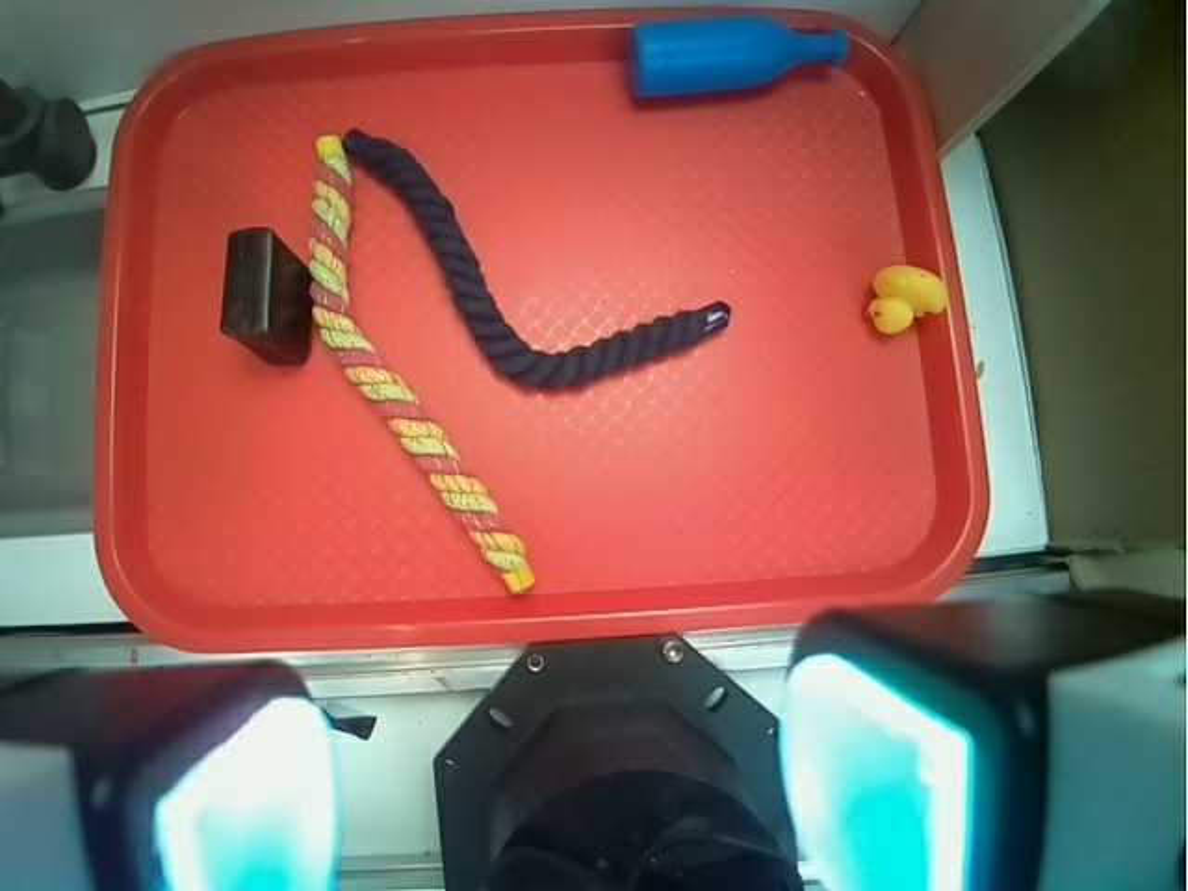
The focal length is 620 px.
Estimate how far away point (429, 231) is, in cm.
28.8
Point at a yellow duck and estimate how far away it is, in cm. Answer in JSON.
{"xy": [904, 297], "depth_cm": 28.2}
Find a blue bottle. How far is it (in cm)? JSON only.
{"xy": [724, 58], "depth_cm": 28.7}
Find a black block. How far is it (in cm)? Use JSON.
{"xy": [268, 294], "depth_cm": 25.6}
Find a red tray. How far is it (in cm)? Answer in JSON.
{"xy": [743, 485], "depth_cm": 28.9}
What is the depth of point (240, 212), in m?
0.30
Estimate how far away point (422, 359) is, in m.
0.29
